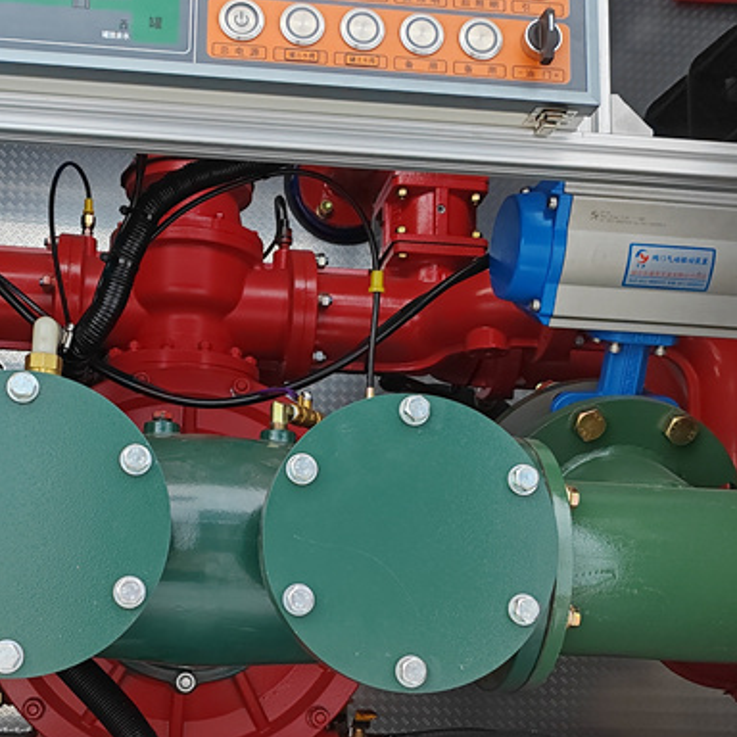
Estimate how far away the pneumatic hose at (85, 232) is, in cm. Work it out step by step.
Edge pixels: (71, 160), (71, 326)
True size ≈ 19.6 cm
Size in the image = 326 - 160 = 166 px
Focal length ≈ 1200 px
Depth = focal length × true size / size in the image = 1200 × 19.6 / 166 = 141.7 cm
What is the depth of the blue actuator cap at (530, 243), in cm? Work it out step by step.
Edge pixels: (561, 181), (532, 314)
True size ≈ 15.4 cm
Size in the image = √((561 - 532)² + (314 - 181)²) = 136 px
Depth = focal length × true size / size in the image = 1200 × 15.4 / 136 = 135.9 cm
